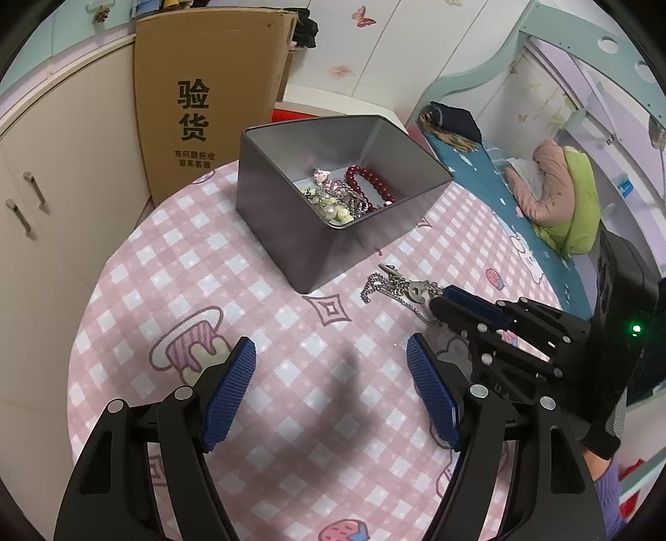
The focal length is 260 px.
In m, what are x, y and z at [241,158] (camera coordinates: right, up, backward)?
(-0.054, 0.074, -0.141)

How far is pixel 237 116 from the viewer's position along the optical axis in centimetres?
62.5

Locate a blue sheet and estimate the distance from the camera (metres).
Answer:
(520, 207), 1.120 metres

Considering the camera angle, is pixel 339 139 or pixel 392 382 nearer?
pixel 392 382

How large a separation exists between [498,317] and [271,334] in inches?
6.12

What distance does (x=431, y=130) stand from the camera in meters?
1.134

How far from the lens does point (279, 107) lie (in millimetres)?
950

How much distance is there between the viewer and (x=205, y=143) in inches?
27.13

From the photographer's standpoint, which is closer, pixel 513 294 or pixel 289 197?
pixel 289 197

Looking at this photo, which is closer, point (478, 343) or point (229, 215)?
point (478, 343)

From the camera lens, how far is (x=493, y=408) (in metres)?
0.062

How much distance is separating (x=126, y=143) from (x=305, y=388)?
35.91 inches

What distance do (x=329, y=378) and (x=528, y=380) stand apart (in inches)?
4.62

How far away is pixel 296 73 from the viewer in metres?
1.041

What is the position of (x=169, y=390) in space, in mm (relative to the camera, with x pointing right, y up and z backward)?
(-88, -63, -113)

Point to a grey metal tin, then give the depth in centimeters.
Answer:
[291, 241], 14.1 centimeters

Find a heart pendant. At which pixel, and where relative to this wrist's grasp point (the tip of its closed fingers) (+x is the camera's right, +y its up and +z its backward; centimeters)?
[400,289], offset (5.6, 2.6, -6.4)

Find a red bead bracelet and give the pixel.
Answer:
(370,178)

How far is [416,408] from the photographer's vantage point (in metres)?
0.151

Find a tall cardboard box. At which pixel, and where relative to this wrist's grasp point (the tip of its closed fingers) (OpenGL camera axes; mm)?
(208, 103), offset (-350, 542, -434)

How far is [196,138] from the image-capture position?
2.172 feet

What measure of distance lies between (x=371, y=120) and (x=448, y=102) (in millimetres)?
1479
